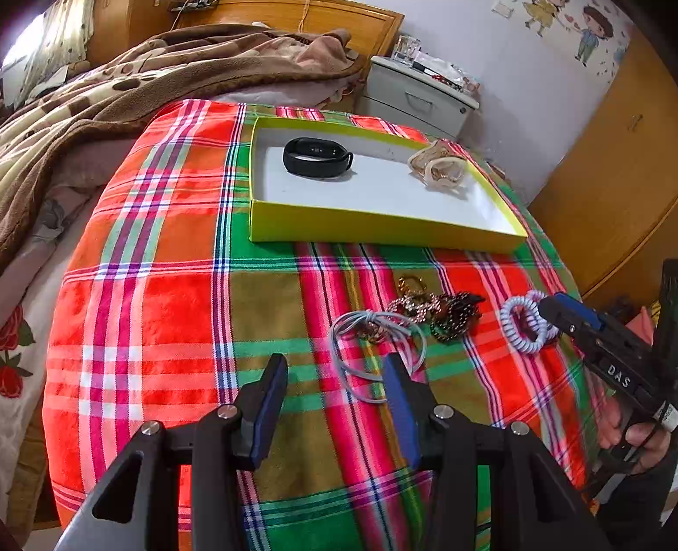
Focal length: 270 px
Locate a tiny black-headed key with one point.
I'd need a view that shows the tiny black-headed key, and this one doesn't.
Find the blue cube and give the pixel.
No blue cube in view, so I can't say.
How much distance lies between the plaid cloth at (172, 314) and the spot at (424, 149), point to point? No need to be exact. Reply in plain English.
Best guess: 287 mm.
